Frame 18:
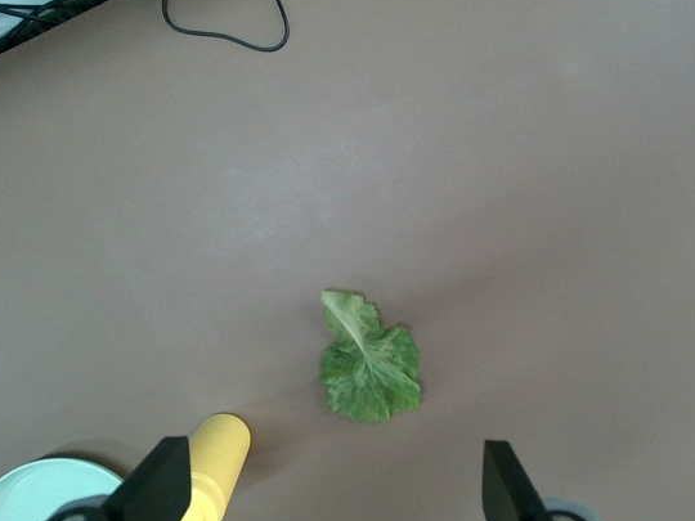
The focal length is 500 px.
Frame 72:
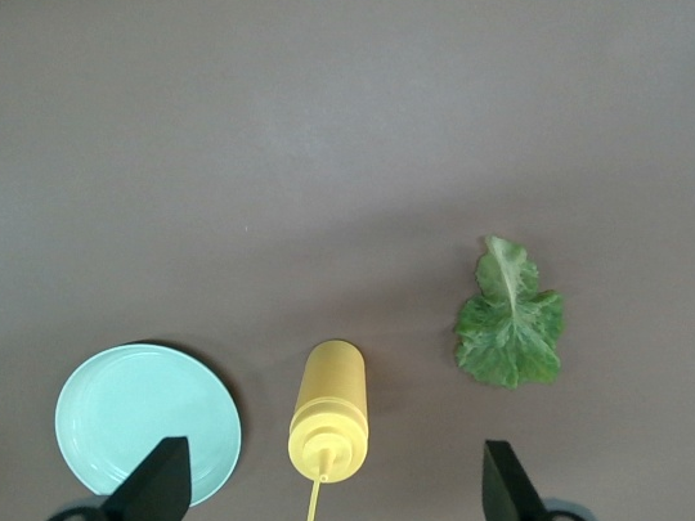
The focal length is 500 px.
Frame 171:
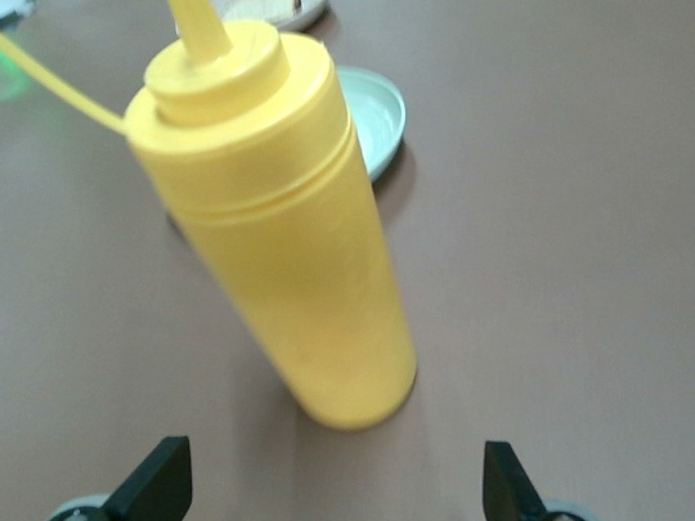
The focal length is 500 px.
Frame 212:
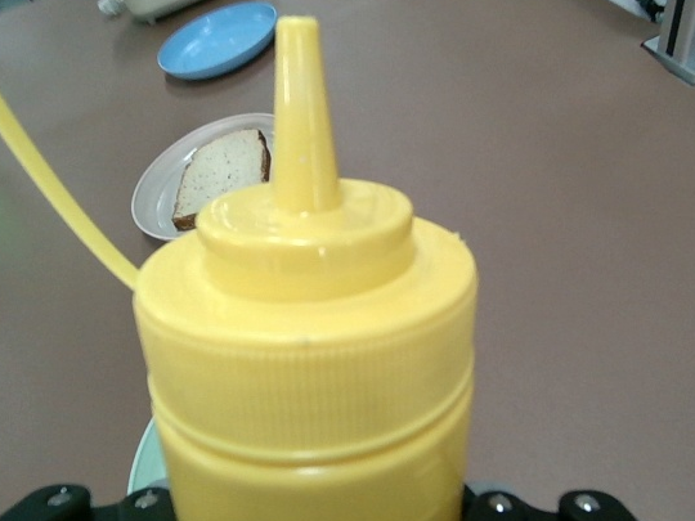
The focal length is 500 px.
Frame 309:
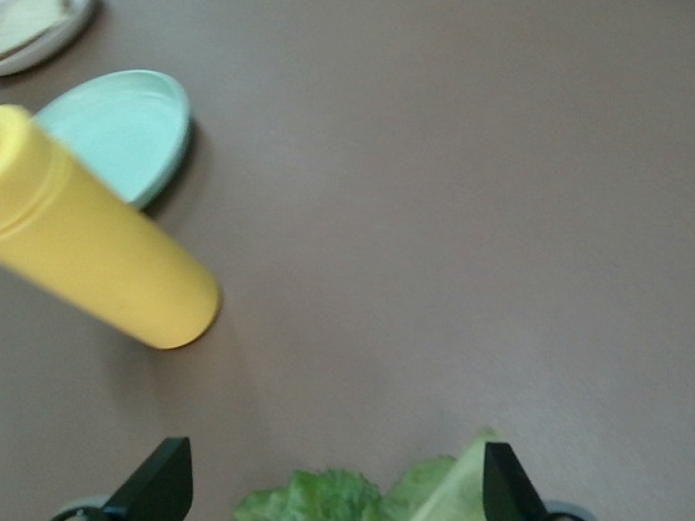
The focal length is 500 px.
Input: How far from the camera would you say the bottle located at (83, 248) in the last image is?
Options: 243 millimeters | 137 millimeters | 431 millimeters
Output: 243 millimeters
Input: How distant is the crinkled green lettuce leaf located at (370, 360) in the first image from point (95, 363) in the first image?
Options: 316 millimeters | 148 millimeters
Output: 316 millimeters
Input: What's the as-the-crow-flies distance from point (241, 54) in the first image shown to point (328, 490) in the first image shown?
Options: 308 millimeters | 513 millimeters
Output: 513 millimeters
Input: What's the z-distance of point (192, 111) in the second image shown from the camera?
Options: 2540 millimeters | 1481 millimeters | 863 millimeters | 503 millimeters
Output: 503 millimeters
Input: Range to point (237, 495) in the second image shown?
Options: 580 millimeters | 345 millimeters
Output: 580 millimeters
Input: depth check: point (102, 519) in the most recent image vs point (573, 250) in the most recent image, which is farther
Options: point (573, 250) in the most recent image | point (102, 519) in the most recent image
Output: point (573, 250) in the most recent image
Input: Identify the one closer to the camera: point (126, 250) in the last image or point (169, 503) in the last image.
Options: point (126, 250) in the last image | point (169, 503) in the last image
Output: point (169, 503) in the last image
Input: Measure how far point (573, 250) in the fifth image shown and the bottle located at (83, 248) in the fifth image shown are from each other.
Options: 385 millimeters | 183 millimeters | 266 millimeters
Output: 266 millimeters
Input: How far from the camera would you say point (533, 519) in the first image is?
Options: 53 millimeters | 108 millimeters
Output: 108 millimeters
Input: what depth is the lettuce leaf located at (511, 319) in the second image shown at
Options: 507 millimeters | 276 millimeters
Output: 507 millimeters
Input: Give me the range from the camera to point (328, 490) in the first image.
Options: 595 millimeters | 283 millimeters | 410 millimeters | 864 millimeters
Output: 595 millimeters
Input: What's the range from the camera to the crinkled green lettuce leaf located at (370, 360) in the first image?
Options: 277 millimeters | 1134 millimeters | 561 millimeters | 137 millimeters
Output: 561 millimeters
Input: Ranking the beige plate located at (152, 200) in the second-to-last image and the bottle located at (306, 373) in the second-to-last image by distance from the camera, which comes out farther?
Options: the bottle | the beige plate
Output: the beige plate
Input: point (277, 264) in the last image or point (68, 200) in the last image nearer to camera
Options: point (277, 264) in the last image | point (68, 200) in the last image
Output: point (68, 200) in the last image
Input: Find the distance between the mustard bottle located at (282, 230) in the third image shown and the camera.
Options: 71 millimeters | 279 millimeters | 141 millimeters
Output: 141 millimeters
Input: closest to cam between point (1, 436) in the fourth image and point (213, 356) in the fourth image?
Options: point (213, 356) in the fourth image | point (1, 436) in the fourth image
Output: point (213, 356) in the fourth image
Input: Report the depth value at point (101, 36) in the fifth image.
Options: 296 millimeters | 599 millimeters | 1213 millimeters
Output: 599 millimeters
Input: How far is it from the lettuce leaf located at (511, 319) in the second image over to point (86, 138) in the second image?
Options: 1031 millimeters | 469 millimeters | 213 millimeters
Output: 469 millimeters
